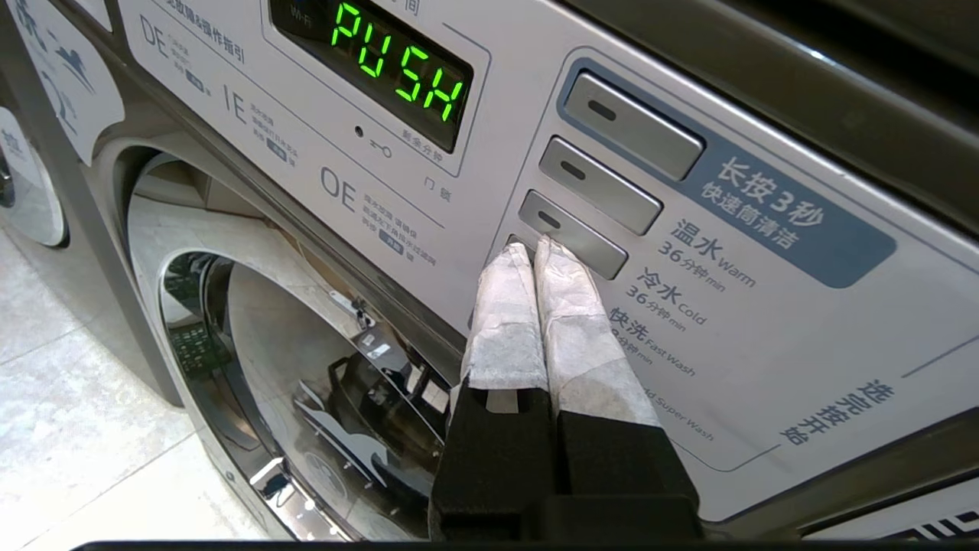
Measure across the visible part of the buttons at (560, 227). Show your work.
True span ~ 3.0 cm
Opposite edges: (523, 201), (621, 269)
Apparent span = sqrt((621 - 523)**2 + (269 - 201)**2) = 119 px
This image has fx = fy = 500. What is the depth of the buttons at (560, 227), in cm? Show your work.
Distance = focal length * true span / apparent span = 500 * 3.0 / 119 = 12.6 cm
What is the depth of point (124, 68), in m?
0.21
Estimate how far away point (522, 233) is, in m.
0.13
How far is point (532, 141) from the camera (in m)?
0.12
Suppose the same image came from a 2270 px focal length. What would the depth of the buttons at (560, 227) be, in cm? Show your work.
Distance = focal length * true span / apparent span = 2270 * 3.0 / 119 = 57.2 cm
